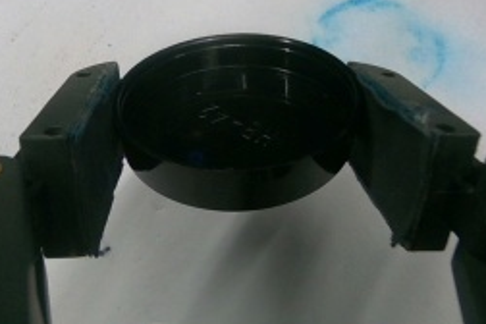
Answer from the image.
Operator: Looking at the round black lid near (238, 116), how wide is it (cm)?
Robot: Around 4.7 centimetres, I'd say.
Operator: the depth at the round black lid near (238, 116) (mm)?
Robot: Estimated at 96 millimetres.
